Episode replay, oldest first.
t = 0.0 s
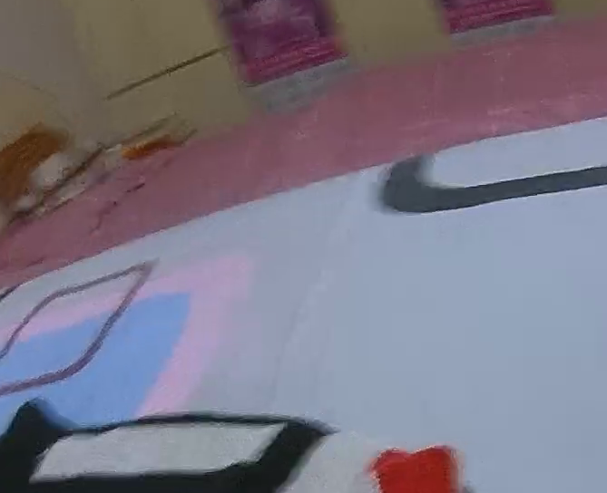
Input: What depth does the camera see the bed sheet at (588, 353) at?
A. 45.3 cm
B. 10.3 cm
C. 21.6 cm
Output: C
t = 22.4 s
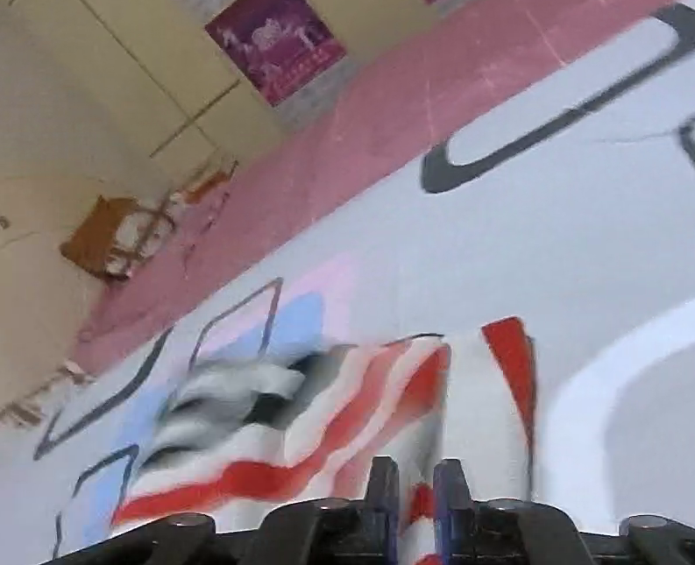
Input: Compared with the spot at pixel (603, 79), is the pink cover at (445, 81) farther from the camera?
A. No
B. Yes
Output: B
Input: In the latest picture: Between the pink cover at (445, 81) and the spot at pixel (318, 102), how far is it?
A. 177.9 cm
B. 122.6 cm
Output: B
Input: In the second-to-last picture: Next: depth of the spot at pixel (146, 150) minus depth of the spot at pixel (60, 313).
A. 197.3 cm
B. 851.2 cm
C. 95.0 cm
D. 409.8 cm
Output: A
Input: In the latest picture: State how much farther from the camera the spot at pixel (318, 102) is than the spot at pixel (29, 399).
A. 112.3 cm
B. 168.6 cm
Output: A
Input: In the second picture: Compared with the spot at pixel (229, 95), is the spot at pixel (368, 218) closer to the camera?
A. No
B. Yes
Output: B
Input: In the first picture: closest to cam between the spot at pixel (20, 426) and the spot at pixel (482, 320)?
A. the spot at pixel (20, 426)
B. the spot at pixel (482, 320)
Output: B
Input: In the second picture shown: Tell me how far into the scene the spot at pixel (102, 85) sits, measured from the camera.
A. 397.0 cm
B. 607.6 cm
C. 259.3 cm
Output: C
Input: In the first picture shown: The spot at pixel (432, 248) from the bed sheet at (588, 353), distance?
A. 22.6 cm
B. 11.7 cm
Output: B
